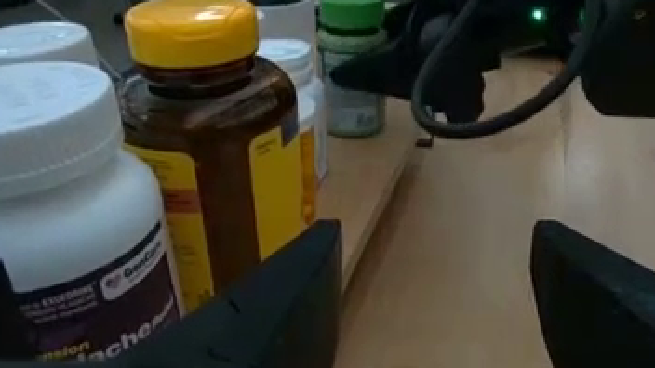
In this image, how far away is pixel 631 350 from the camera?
0.071 meters

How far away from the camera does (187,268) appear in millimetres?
239

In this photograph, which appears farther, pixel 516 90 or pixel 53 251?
pixel 516 90

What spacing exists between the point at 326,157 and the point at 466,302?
0.132m

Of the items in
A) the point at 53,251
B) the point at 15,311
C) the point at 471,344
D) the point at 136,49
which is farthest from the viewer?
the point at 471,344

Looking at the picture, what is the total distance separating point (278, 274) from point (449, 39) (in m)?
0.240

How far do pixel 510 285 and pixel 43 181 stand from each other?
0.273m

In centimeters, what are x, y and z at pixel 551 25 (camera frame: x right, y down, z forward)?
(13.0, -9.2, 33.2)

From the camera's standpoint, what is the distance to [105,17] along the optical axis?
3.866 metres

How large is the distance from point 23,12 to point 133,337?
4.606 meters

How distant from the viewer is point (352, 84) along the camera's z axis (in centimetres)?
38.4

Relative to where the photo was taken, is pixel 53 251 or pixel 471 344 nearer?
pixel 53 251

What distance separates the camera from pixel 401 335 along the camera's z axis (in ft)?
1.067

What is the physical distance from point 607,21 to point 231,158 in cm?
18.0

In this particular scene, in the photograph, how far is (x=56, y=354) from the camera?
175 mm

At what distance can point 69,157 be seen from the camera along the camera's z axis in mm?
161

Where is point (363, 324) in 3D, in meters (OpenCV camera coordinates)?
(0.021, 0.076, 0.333)

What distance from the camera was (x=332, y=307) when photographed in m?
0.094

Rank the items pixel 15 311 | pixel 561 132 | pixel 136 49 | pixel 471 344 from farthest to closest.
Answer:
pixel 561 132, pixel 471 344, pixel 136 49, pixel 15 311

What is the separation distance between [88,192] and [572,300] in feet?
0.431

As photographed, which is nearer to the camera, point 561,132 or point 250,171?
point 250,171

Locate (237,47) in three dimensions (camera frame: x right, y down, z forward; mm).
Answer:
(-31, -49, 216)

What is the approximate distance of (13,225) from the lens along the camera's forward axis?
16.3 centimetres
